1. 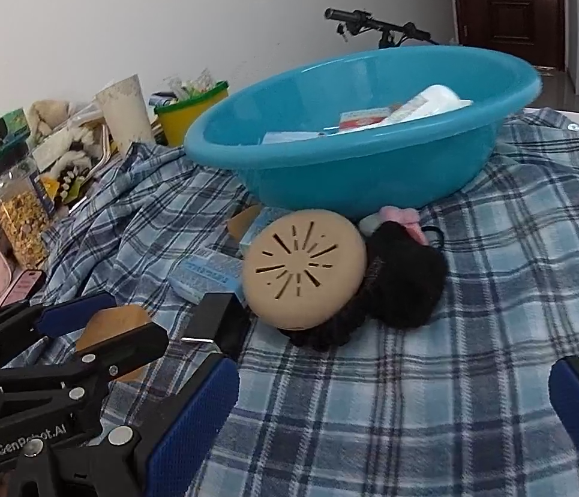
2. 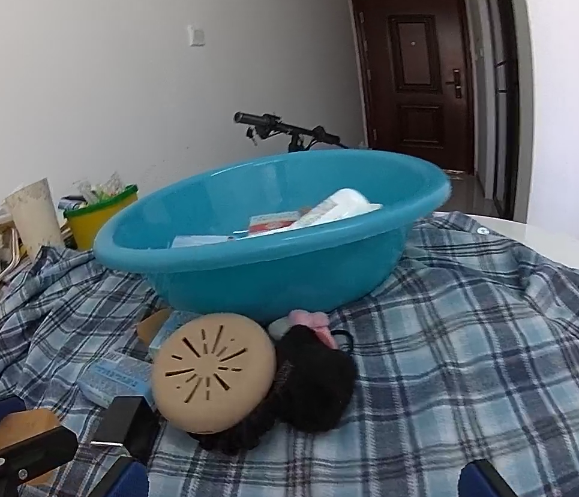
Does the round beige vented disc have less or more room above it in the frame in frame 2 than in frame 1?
More.

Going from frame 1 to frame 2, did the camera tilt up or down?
Up.

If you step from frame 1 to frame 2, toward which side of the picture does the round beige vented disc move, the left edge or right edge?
Left edge.

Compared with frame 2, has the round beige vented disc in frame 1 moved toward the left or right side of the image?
Right.

